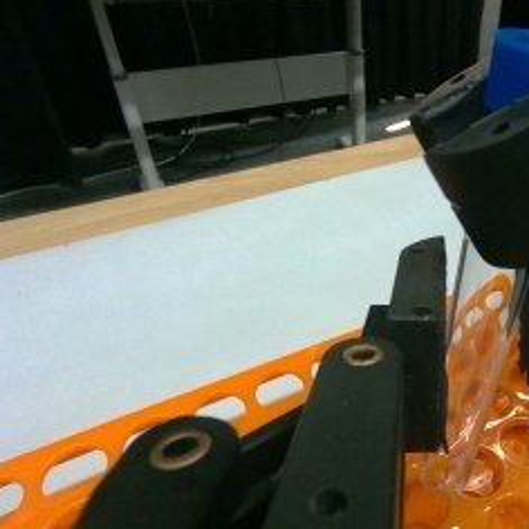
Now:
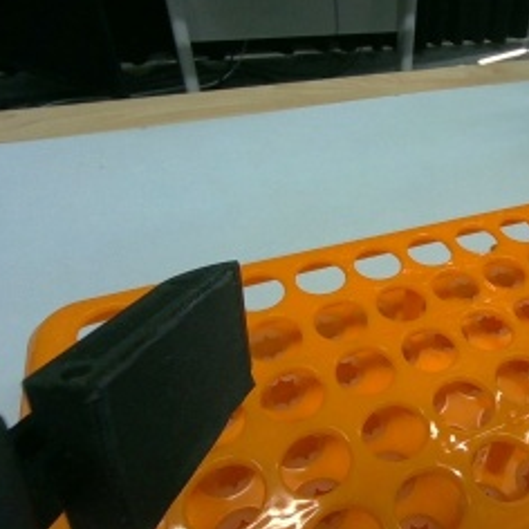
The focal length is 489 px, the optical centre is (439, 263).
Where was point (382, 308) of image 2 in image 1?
hidden
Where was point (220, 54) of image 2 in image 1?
[176, 129]
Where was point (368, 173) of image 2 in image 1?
[296, 268]
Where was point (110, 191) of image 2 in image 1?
[28, 320]
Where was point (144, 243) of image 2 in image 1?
[60, 375]
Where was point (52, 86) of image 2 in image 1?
[2, 179]
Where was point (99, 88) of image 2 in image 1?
[51, 177]
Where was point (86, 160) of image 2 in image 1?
[3, 288]
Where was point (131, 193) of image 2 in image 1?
[49, 320]
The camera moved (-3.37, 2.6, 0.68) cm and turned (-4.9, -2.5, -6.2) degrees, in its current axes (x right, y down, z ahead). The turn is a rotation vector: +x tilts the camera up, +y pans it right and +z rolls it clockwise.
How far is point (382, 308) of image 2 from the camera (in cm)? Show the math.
Same point in image 1: hidden, so can't triangulate
Depth by eye ≈ 17.9 cm
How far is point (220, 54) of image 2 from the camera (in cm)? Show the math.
Same point in image 1: (176, 129)
Lens distortion: small
Without the rotation = (176, 129) rotated by (4.9, 2.5, 6.2) degrees = (214, 59)
Disparity in x = 214 - 220 = -6 px, too small to triangulate
Depth by eye ≈ 192.1 cm
